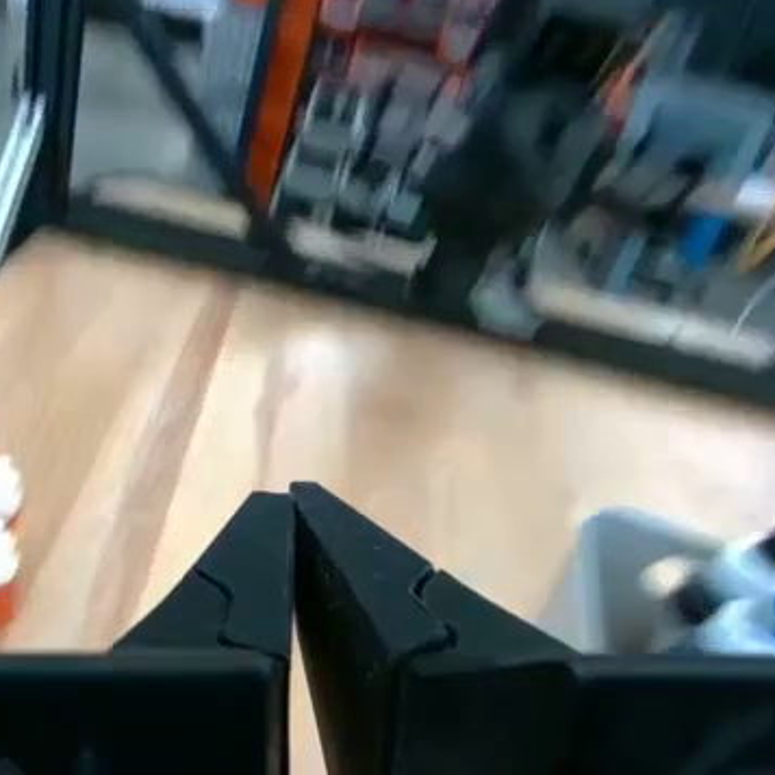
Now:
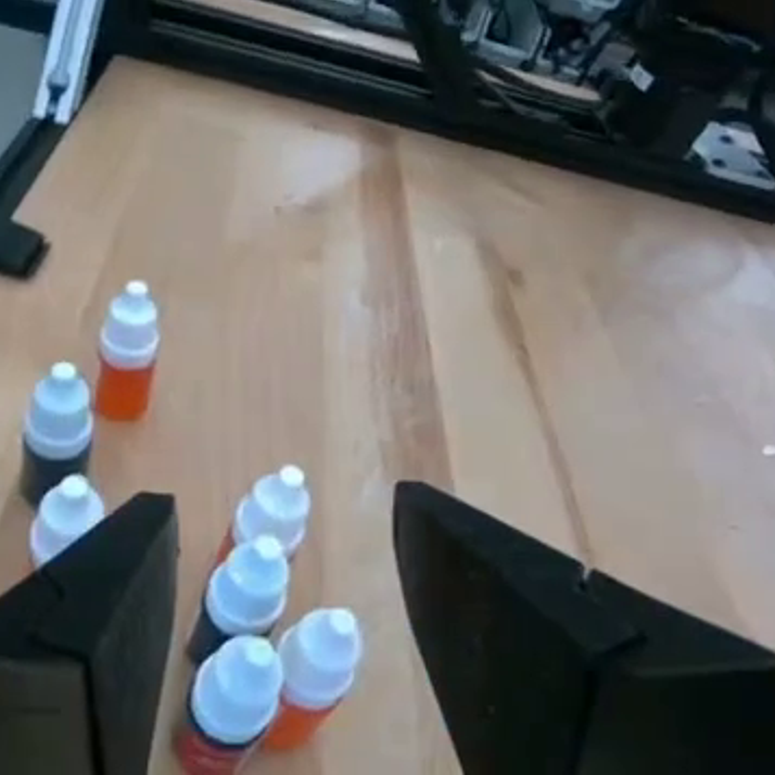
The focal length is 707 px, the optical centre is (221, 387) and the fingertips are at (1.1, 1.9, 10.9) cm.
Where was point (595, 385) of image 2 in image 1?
[315, 457]
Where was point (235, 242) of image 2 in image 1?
[80, 354]
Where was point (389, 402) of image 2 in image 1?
[146, 457]
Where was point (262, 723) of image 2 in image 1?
out of view
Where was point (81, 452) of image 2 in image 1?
out of view
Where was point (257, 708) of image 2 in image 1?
out of view
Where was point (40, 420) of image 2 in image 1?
out of view
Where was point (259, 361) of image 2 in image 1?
[64, 427]
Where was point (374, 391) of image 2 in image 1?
[138, 449]
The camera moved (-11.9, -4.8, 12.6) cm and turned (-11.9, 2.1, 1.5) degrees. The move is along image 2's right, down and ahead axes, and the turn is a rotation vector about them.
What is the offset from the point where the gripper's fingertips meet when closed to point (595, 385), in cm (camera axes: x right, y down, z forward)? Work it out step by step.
Match in image 1: (315, 457)
Lens distortion: small
Without the rotation = (315, 457) rotated by (11.9, -2.1, -1.5) degrees = (289, 307)
Parallax in x = 289 - 595 = -306 px
Pixels from centre = 289 - 221 = 68 px
Depth = (focal length * move right - pixels from centre * move ahead) / parallax = (707 * (-11.9) - 68 * 12.6) / (-306) = (-8413.3 - 856.8) / (-306) = -9270.1 / (-306) = 30.3 cm
Right of the camera ≈ 16.2 cm
Down from the camera ≈ -0.1 cm
From the fingertips = (right, down, depth) - fingertips = (16.2, -0.1, 30.3) - (1.1, 1.9, 10.9) = (15.1, -2.0, 19.4) cm
Between the fingers? no
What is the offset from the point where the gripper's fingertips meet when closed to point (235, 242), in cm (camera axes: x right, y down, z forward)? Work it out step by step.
Match in image 1: (80, 354)
Lens distortion: small
Without the rotation = (80, 354) rotated by (11.9, -2.1, -1.5) degrees = (45, 207)
Parallax in x = 45 - 235 = -190 px
Pixels from centre = 45 - 221 = -176 px
Depth = (focal length * move right - pixels from centre * move ahead) / parallax = (707 * (-11.9) - (-176) * 12.6) / (-190) = (-8413.3 - (-2217.6)) / (-190) = -6195.7 / (-190) = 32.6 cm
Right of the camera = (x - centre x) * depth / focal length = (235 - 221) * 32.6 / 707 = 0.6 cm
Down from the camera = (y - centre y) * depth / focal length = (242 - 387) * 32.6 / 707 = -6.7 cm
From the fingertips = (right, down, depth) - fingertips = (0.6, -6.7, 32.6) - (1.1, 1.9, 10.9) = (-0.5, -8.6, 21.7) cm
Between the fingers? no
